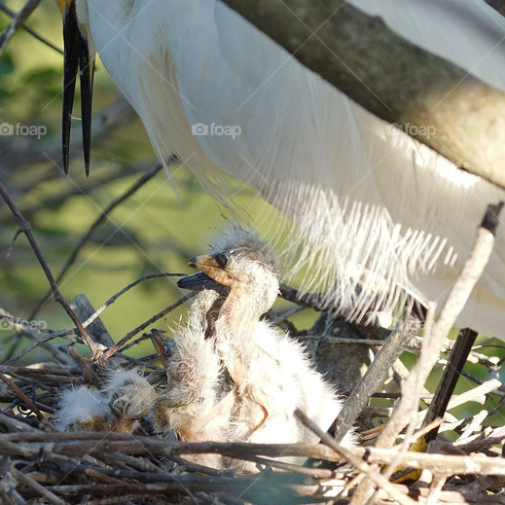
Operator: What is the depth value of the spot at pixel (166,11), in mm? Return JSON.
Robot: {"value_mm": 610}
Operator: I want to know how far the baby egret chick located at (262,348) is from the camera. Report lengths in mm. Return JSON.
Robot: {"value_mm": 614}
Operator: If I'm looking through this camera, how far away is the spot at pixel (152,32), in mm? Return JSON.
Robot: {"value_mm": 620}
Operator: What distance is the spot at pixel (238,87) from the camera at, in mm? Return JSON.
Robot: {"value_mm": 597}
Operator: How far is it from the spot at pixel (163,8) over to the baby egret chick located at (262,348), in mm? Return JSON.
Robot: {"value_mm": 153}
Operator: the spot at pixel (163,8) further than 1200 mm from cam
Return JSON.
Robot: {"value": false}
